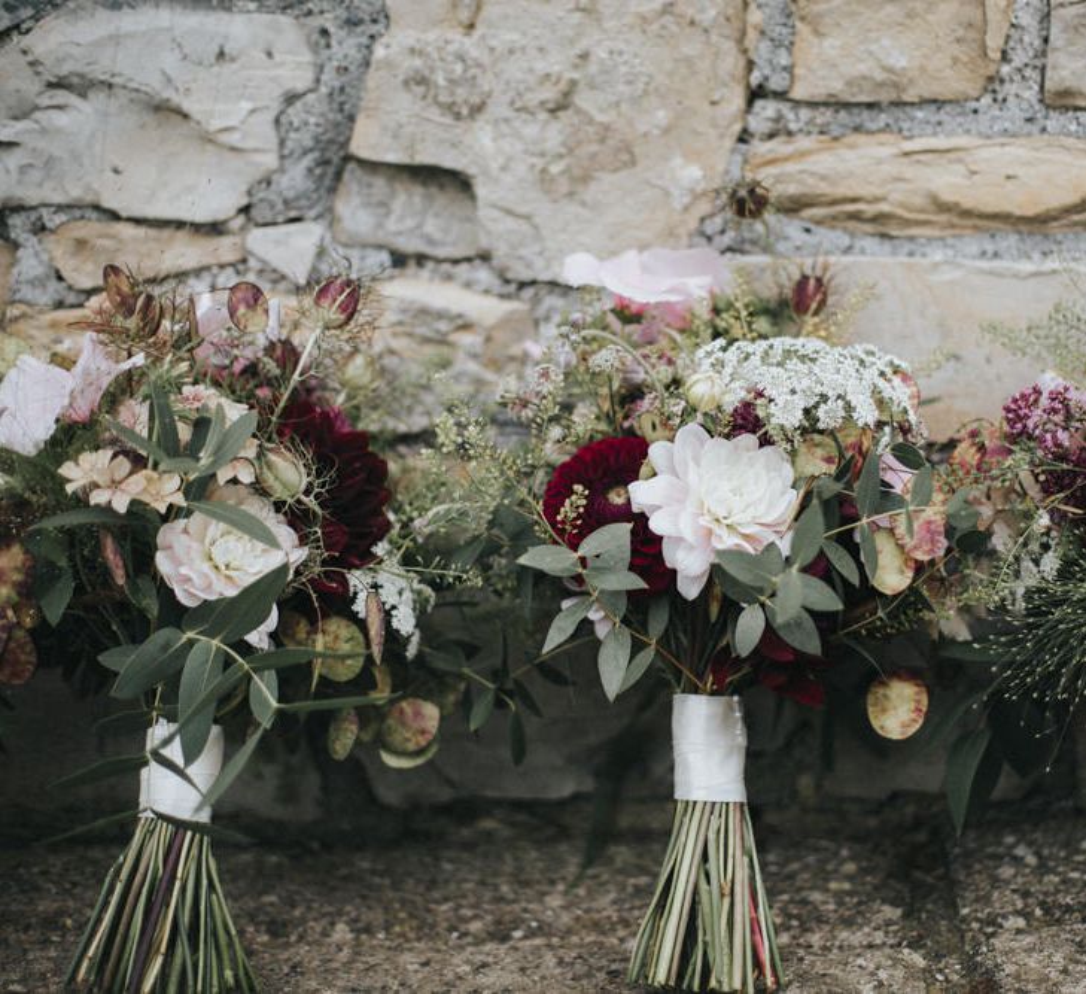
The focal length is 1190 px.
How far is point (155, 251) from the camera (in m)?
1.508
